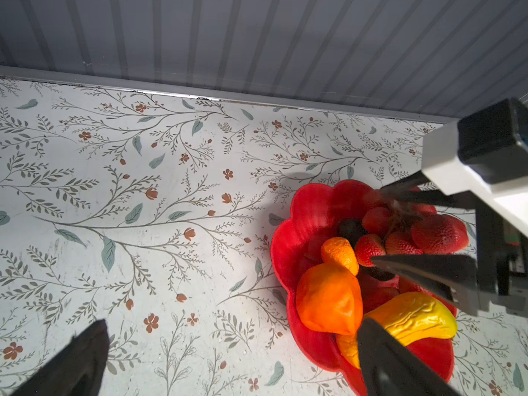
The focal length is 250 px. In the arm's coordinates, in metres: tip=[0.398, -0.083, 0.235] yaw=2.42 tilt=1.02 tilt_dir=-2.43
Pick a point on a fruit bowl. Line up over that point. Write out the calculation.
Fruit bowl: pixel (323, 204)
Going straight down, the gripper lands at: (187, 346)
Gap right in the picture ≈ 0.179 m
Gap up in the picture ≈ 0.166 m
Picture right, in the arm's axes = (cos(yaw), sin(yaw)) = (cos(2.42), sin(2.42)) = (-0.751, 0.661)
Picture up, in the arm's axes = (-sin(yaw), cos(yaw)) = (-0.661, -0.751)
Move = gap right × picture right + gap up × picture up = 0.179 × (-0.751, 0.661) + 0.166 × (-0.661, -0.751) = (-0.244, -0.006) m
Goal = tip + move = (0.398, -0.083) + (-0.244, -0.006) = (0.154, -0.089) m
Length of the move = √((-0.244)² + (-0.006)²) = 0.244 m
Already lined up (within 0.02 m)? 0.244 ≥ 0.02, so no
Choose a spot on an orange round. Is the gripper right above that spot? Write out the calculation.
Orange round: pixel (337, 250)
Going straight down, the gripper lands at: (187, 346)
Gap right in the picture ≈ 0.180 m
Gap up in the picture ≈ 0.097 m
Picture right, in the arm's axes = (cos(yaw), sin(yaw)) = (cos(2.42), sin(2.42)) = (-0.751, 0.661)
Picture up, in the arm's axes = (-sin(yaw), cos(yaw)) = (-0.661, -0.751)
Move = gap right × picture right + gap up × picture up = 0.180 × (-0.751, 0.661) + 0.097 × (-0.661, -0.751) = (-0.199, 0.046) m
Goal = tip + move = (0.398, -0.083) + (-0.199, 0.046) = (0.199, -0.037) m
Length of the move = √((-0.199)² + 0.046²) = 0.204 m
Lined up (within 0.02 m)? 0.204 ≥ 0.02, so no
